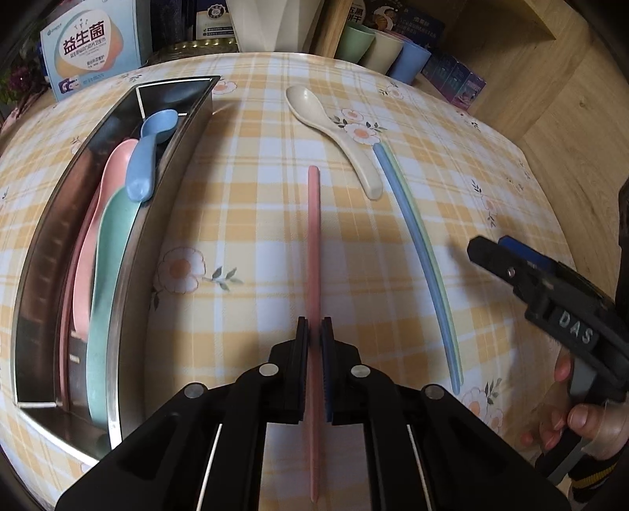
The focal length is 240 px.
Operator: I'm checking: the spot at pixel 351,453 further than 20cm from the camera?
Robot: no
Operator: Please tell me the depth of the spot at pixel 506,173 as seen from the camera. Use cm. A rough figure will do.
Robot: It's roughly 30cm from the lens.
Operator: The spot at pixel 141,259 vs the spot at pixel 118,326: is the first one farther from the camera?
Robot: yes
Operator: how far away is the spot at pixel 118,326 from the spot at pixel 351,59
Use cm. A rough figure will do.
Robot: ~47cm
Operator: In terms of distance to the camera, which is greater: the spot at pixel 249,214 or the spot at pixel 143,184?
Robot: The spot at pixel 249,214, it's more distant.
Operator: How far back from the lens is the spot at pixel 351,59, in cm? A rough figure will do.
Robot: Approximately 31cm.
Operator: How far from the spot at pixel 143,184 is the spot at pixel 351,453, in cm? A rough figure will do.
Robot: It comes to 18cm.
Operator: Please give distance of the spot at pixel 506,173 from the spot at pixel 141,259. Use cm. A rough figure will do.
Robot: My estimate is 49cm.
